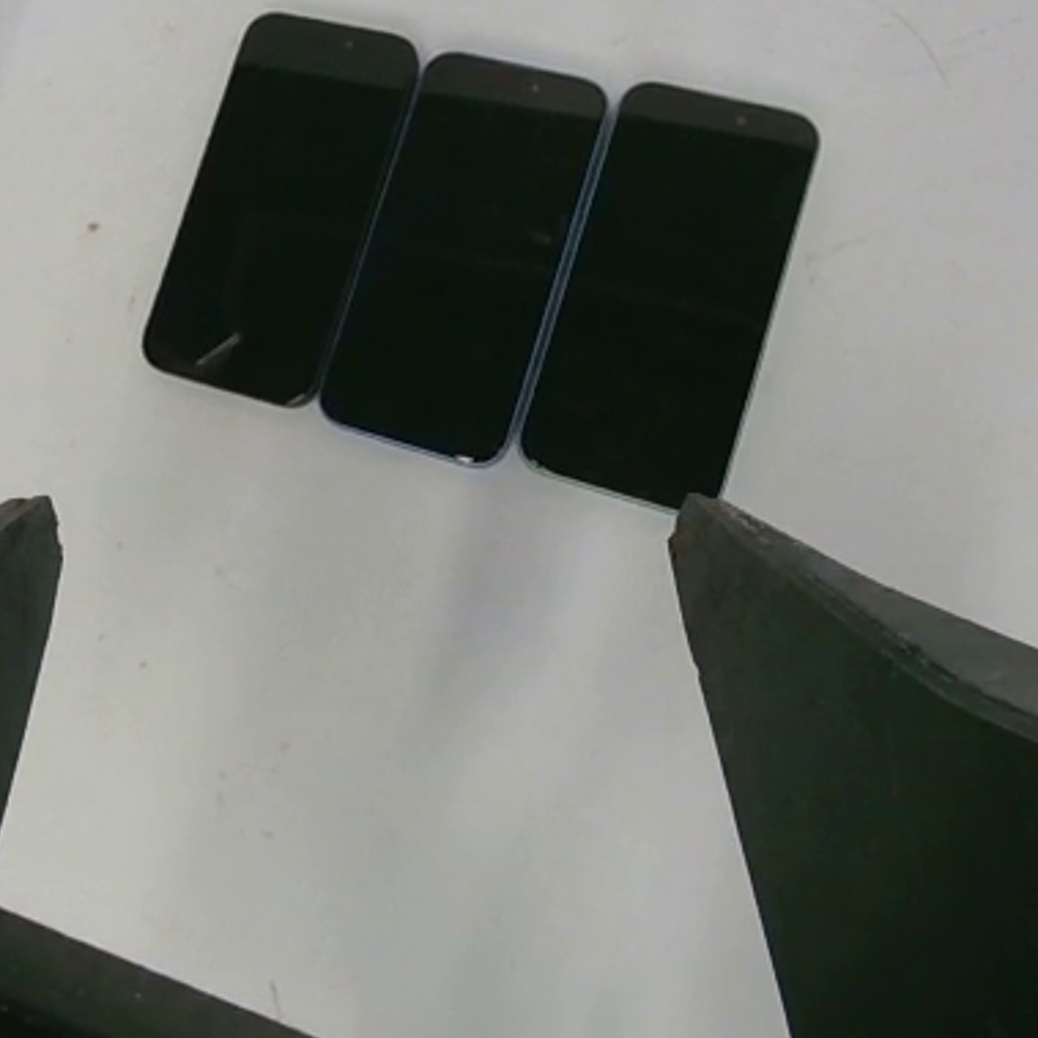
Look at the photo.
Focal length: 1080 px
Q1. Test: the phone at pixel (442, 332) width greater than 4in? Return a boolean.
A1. False

